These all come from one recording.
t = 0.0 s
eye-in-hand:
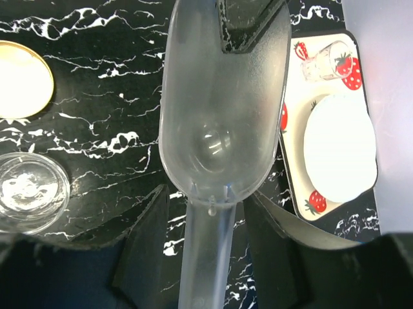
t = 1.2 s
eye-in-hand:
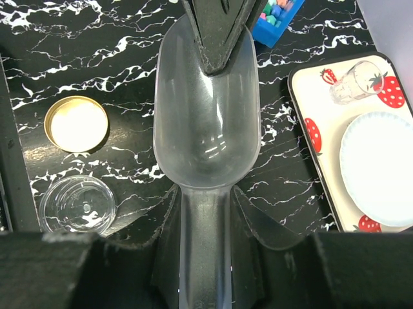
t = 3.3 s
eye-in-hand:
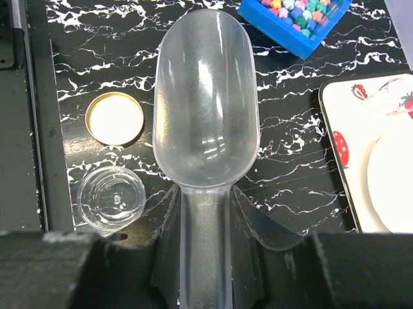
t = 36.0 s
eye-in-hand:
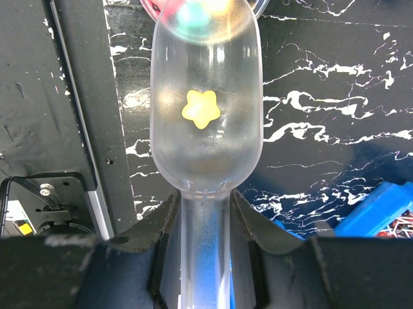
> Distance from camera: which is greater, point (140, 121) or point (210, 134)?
Point (140, 121)
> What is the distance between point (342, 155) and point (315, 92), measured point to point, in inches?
4.6 in
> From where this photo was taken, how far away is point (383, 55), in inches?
10.1 in
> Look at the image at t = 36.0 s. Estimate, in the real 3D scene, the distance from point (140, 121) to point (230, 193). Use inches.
6.4 in
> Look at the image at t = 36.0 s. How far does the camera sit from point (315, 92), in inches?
10.6 in
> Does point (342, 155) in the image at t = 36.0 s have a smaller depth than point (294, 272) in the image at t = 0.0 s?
No
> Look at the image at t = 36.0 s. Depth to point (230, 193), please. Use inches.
5.0 in
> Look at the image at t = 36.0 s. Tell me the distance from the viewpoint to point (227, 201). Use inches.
5.1 in
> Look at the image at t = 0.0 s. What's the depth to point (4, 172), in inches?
11.2 in
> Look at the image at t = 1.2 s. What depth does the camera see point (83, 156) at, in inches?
14.6 in
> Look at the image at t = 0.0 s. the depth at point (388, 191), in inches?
22.7 in
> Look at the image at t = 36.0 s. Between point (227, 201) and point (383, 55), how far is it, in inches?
9.7 in
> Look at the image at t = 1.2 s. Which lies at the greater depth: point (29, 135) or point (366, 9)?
Point (366, 9)
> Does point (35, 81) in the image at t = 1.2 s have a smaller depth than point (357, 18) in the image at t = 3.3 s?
Yes
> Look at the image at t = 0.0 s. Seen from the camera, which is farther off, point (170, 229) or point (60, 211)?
Point (170, 229)
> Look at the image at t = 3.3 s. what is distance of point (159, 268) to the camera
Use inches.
2.7 in
